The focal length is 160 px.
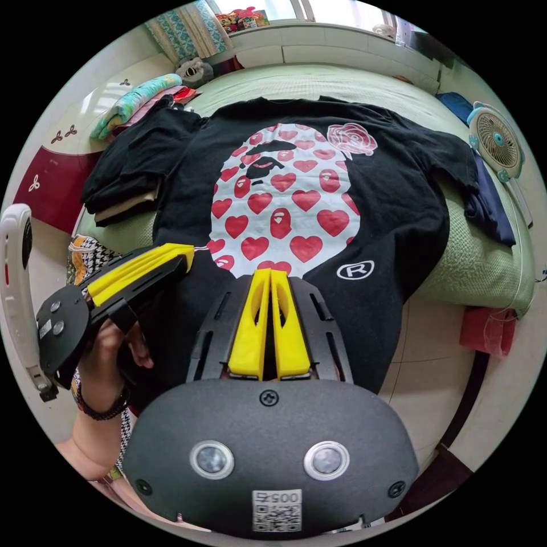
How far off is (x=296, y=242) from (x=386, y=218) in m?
0.15

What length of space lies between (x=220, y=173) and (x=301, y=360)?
1.228ft

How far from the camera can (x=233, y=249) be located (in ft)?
0.88

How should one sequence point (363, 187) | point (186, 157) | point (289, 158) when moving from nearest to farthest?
point (363, 187), point (289, 158), point (186, 157)

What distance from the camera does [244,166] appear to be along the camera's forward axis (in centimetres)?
28.2

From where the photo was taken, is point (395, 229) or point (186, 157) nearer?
point (395, 229)

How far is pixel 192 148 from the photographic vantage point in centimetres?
31.3

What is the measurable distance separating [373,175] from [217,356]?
0.34 m

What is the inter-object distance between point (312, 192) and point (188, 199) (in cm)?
26.8

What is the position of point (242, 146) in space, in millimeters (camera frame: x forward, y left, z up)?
(304, 82, 317)

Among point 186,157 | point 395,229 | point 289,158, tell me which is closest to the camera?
point 395,229

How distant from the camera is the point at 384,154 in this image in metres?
0.23

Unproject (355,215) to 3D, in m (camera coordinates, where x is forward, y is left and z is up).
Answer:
(0.217, -0.123, 0.097)

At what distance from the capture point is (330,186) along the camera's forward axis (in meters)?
0.23

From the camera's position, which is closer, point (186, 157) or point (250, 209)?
point (250, 209)

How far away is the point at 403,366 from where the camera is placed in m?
0.59

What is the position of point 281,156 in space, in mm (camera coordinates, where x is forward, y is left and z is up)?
(269, -10, 245)

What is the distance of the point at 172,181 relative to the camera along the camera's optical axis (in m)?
0.31

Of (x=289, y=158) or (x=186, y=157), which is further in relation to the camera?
(x=186, y=157)

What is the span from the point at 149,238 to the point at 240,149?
1.049 feet

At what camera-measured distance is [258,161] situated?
27.7 centimetres

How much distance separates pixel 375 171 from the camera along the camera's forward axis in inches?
8.70

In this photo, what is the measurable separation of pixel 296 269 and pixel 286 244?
0.144ft
